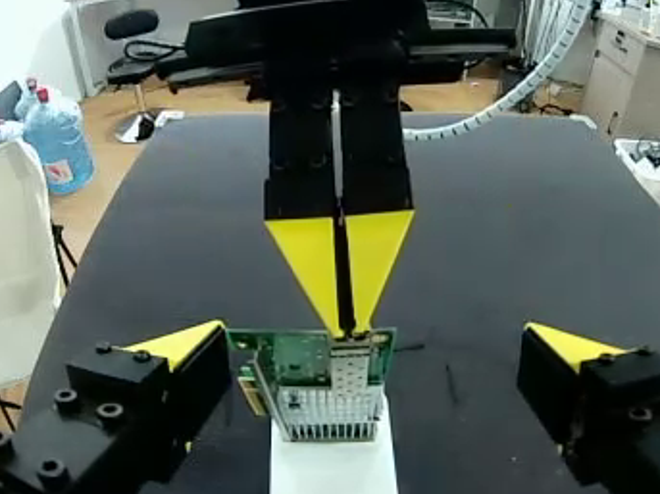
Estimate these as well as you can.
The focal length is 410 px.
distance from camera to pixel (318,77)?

13.9 cm.

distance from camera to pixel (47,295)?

81.0 cm.

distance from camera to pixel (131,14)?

168.2 cm.

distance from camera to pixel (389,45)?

13.2 cm.

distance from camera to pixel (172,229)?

40.3 cm.

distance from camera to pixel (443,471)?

23.8 cm.

